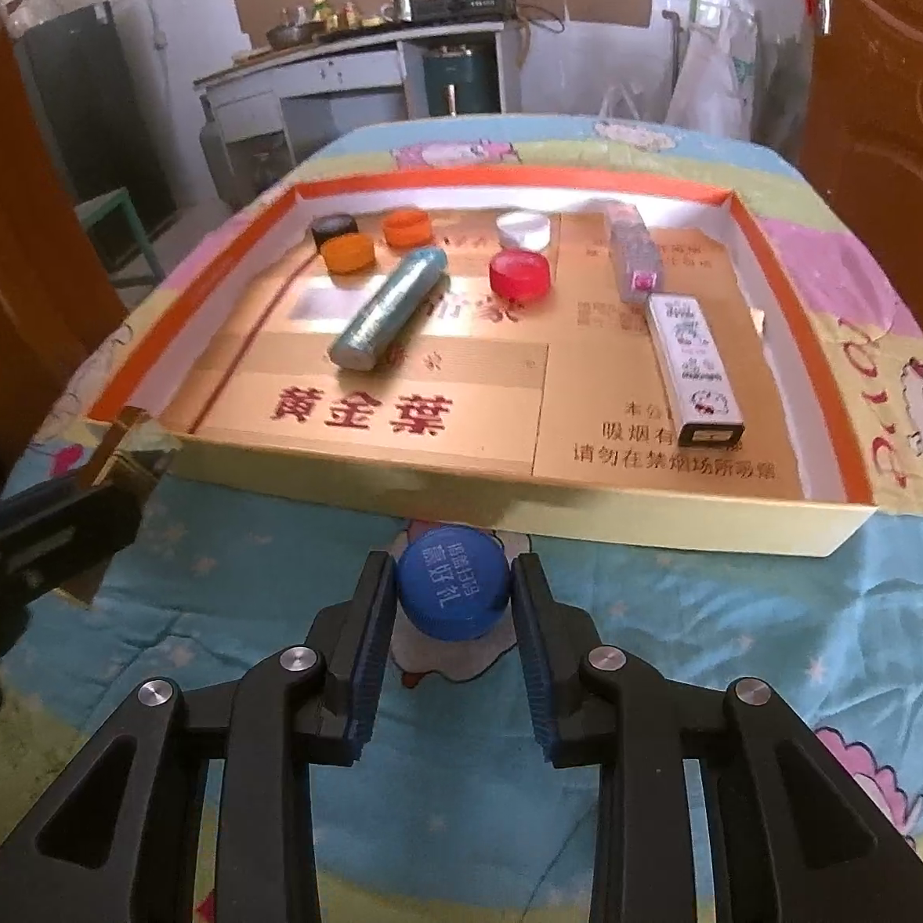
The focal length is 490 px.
To pick up the red cap at (520, 277), how wide is it across? Give it in cm. Number only.
=> 2.9
How far is it from the red cap at (520, 277) over to the blue cap at (455, 570)? Give it in cm. Number only.
=> 15.0
camera to the blue cap at (455, 570) distance pls
Give it in cm. Number only.
=> 11.6
Please tell me the depth of the red cap at (520, 277) as seen from the camera. Give it in cm. Number only.
=> 21.6
